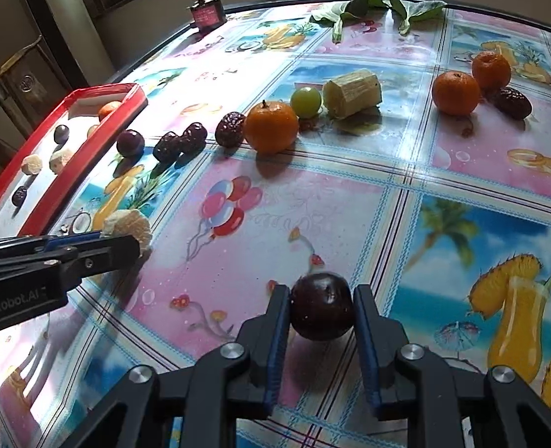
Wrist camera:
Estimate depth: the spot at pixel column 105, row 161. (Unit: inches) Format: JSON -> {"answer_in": 11.1}
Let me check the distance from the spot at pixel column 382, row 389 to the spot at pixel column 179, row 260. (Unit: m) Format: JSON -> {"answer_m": 0.140}
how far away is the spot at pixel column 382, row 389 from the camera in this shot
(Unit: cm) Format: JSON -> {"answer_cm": 6.6}
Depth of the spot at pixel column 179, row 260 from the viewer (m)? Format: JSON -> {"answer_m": 0.176}
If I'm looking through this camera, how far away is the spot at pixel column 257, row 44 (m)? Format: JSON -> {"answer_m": 0.353}
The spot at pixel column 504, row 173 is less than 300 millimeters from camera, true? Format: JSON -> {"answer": true}
